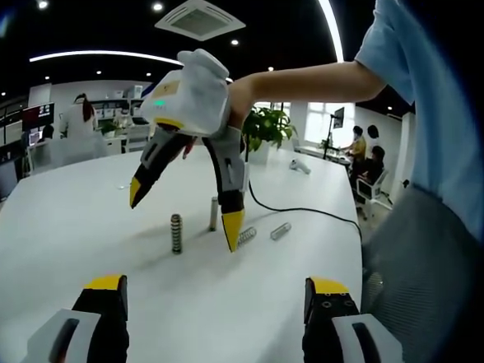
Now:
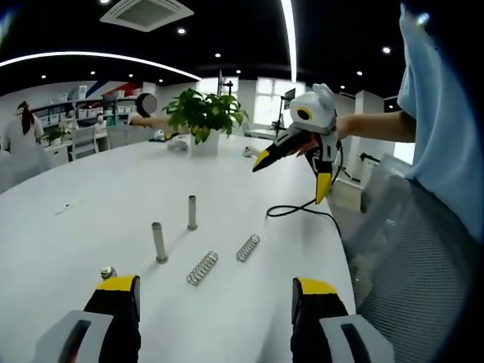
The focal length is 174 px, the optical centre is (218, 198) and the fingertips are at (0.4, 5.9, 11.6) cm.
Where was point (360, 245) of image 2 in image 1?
[375, 250]
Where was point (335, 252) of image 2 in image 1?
[352, 252]
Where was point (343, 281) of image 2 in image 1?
[356, 280]
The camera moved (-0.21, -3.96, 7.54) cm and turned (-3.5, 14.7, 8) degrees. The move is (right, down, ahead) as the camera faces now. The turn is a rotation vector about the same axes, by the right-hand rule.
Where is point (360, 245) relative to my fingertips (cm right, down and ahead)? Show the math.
Match in image 1: (375, 250)
Lens distortion: too large to triangulate
Estimated depth ≈ 22.0 cm
Right of the camera ≈ 25.0 cm
Down from the camera ≈ 8.4 cm
From the fingertips = (right, down, depth) - fingertips = (25.0, 8.4, 22.0) - (0.4, 5.9, 11.6) = (24.6, 2.5, 10.4) cm
Is that point where the fingertips would close? no
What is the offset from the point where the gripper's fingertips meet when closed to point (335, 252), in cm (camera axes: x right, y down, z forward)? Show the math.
Match in image 1: (352, 252)
Lens distortion: too large to triangulate
Estimated depth ≈ 23.5 cm
Right of the camera ≈ 19.8 cm
Down from the camera ≈ 9.2 cm
From the fingertips = (right, down, depth) - fingertips = (19.8, 9.2, 23.5) - (0.4, 5.9, 11.6) = (19.4, 3.3, 11.9) cm
Is that point where the fingertips would close? no
